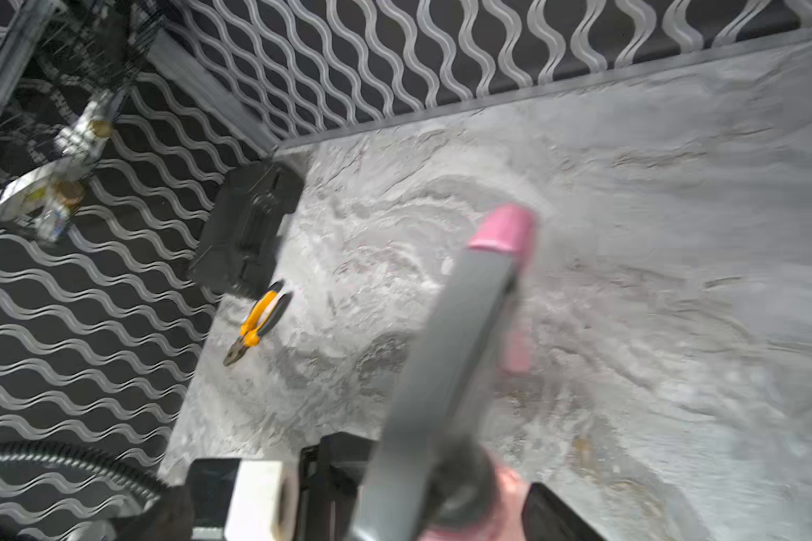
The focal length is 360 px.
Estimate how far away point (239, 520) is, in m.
0.152
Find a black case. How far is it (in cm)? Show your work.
Position in the image: (233, 263)
Opposite edges: (220, 292), (276, 162)
Span in pixels = √((276 - 220)² + (292 - 162)²) = 142 px
Real span ≈ 23.7 cm
Depth = focal length × real span / span in pixels = 360 × 23.7 / 142 = 60.1 cm
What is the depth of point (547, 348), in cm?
35.0
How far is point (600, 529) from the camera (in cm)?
28.7
